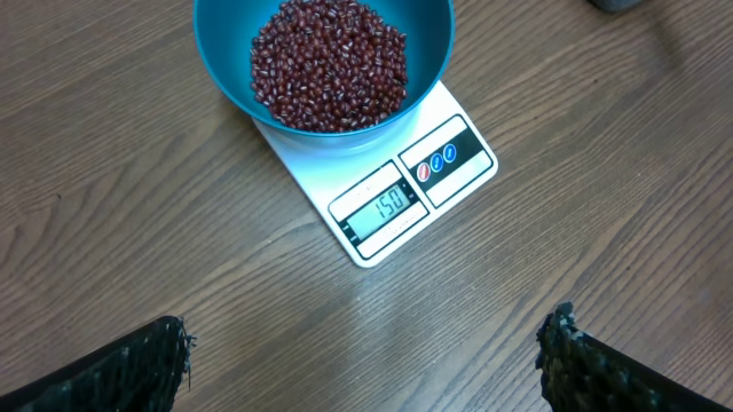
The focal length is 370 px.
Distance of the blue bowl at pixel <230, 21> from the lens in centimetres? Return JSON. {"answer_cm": 26.2}
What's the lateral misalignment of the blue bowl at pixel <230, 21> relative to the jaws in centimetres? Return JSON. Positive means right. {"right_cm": -9.7}
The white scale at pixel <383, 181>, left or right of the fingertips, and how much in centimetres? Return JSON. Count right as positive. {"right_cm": 1.3}
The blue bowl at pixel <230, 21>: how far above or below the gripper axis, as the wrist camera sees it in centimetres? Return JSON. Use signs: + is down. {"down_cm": -7.6}
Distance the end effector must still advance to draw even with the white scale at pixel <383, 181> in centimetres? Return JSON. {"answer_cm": 21.2}
